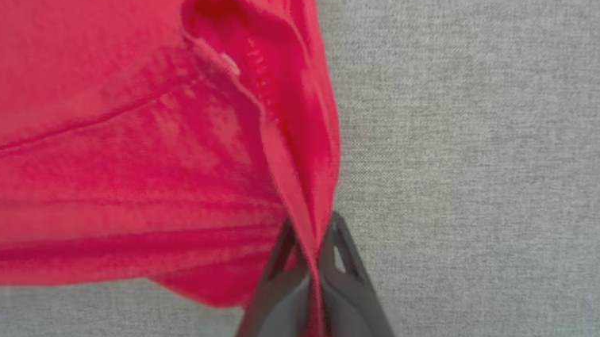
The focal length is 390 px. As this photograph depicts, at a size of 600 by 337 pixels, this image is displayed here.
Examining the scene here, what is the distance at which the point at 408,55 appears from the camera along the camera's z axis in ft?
0.467

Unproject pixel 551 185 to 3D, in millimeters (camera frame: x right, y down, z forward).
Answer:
(95, 7, 145)

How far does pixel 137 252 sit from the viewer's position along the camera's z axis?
0.450 ft

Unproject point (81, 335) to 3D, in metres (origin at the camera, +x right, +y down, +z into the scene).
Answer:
(-0.089, 0.068, 0.154)

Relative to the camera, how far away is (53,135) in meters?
0.141

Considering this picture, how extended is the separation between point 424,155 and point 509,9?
0.200 ft

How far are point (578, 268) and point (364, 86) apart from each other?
10.9cm

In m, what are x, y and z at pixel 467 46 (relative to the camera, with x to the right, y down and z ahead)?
(0.061, -0.044, 0.142)

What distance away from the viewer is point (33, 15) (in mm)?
140

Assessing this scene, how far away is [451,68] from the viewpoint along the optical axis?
142 millimetres

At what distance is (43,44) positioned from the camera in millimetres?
141

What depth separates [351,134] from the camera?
5.66 inches

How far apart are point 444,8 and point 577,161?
0.076 m

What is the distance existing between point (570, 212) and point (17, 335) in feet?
0.744

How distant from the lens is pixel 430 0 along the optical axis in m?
0.142

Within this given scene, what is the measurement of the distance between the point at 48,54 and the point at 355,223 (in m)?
0.129

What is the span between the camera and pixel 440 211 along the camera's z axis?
14.6 centimetres
